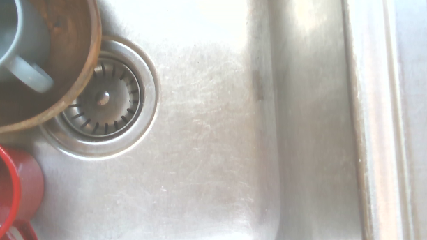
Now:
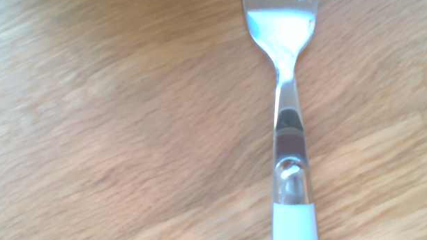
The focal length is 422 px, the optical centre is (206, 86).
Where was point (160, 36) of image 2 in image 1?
out of view
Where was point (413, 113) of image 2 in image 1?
out of view
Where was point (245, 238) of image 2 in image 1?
out of view
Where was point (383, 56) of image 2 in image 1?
out of view
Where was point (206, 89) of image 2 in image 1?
out of view
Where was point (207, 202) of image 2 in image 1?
out of view
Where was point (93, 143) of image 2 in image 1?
out of view
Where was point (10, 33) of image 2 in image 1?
out of view
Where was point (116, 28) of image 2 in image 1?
out of view
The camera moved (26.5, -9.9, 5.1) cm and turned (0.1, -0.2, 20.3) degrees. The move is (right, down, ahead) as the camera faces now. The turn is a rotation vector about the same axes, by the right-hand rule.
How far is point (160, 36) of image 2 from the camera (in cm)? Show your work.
Same point in image 1: out of view, so can't triangulate
Depth by eye ~ 16.0 cm
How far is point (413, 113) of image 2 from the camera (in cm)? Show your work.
Same point in image 1: out of view, so can't triangulate
Depth by eye ~ 15.6 cm
